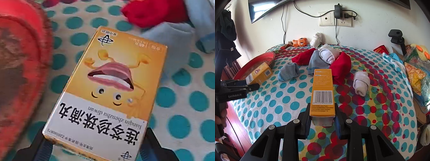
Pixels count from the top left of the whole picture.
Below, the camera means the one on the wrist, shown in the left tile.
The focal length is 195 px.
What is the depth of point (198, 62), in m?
0.214
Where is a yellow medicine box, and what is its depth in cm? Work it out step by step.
Location: (107, 94)
Edges: (68, 79), (151, 112)
Apparent span = sqrt((151 - 68)^2 + (112 - 79)^2) = 89 px
True span: about 5.1 cm
Depth = focal length * true span / apparent span = 195 * 5.1 / 89 = 11.2 cm
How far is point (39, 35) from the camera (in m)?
0.215
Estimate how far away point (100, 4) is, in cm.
29.1
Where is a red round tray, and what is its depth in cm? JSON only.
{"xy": [34, 12], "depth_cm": 23.0}
